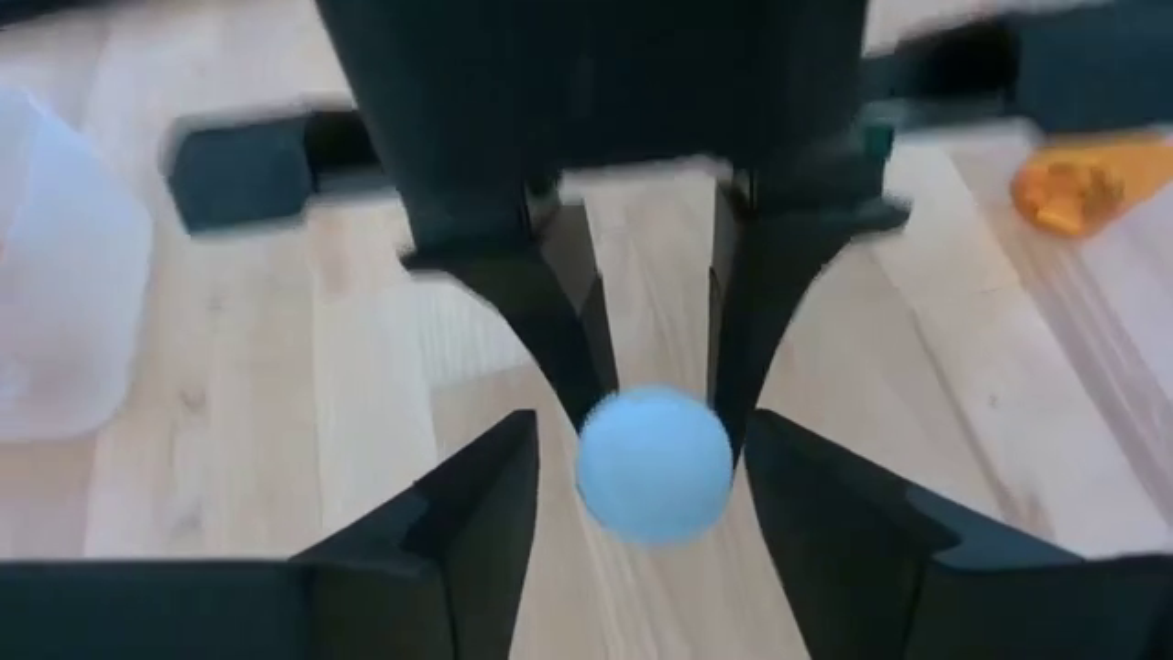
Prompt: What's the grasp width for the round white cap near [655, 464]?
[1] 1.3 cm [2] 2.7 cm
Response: 2

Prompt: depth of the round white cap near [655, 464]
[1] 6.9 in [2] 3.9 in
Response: 2

